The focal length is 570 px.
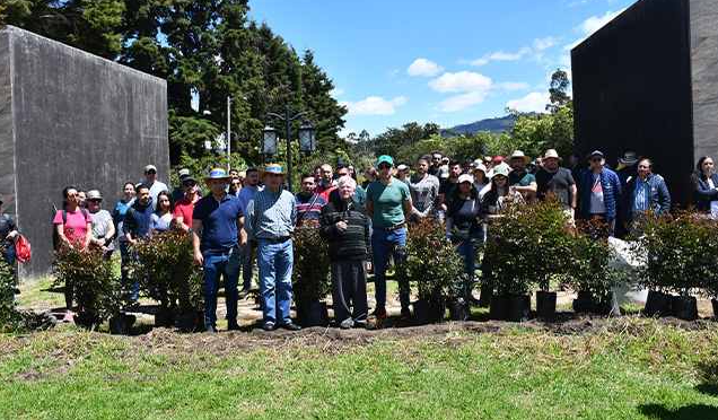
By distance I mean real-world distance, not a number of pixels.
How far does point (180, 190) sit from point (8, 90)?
513 centimetres

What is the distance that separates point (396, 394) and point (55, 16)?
29521mm

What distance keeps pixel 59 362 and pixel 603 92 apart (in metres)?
15.7

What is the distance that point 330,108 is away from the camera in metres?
56.6

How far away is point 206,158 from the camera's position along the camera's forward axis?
98.3ft

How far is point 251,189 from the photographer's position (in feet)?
30.3

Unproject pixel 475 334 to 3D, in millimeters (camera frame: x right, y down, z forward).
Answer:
(1200, 1281, 5828)

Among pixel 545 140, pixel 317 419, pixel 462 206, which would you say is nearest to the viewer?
pixel 317 419

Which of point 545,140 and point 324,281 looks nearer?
point 324,281

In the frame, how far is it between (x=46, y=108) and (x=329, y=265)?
9.10 m

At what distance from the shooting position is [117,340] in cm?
599

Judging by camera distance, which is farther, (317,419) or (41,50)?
(41,50)

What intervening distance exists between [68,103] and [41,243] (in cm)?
332

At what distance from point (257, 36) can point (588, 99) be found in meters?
38.4

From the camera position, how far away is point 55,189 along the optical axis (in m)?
12.7

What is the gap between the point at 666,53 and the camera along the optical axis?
12.2m

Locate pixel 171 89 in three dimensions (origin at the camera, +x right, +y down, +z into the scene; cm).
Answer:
(-1181, -756, 3571)

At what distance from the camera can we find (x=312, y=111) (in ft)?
179

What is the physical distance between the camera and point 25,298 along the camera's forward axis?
32.5ft

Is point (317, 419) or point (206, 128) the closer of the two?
point (317, 419)

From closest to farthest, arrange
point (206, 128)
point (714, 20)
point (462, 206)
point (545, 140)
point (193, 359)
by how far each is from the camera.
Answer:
point (193, 359), point (462, 206), point (714, 20), point (206, 128), point (545, 140)

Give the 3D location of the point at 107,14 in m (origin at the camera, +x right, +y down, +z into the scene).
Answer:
(-12.82, -10.00, 29.00)

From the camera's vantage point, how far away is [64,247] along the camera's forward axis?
263 inches
